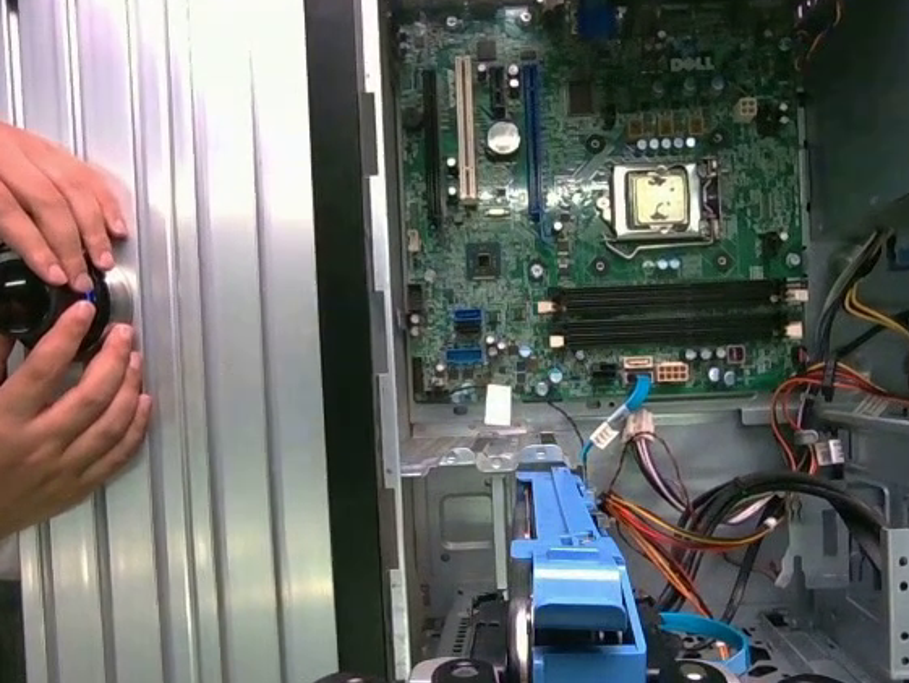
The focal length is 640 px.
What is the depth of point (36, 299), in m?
0.372
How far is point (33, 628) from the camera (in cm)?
42.1
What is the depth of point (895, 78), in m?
0.302
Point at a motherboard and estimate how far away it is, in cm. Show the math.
Position in the image: (603, 216)
Endpoints: (404, 206), (799, 194)
Apparent size = sqrt((799 - 404)^2 + (206 - 194)^2) = 395 px
True size: about 24.4 cm
Depth = focal length * true size / apparent size = 640 * 24.4 / 395 = 39.5 cm
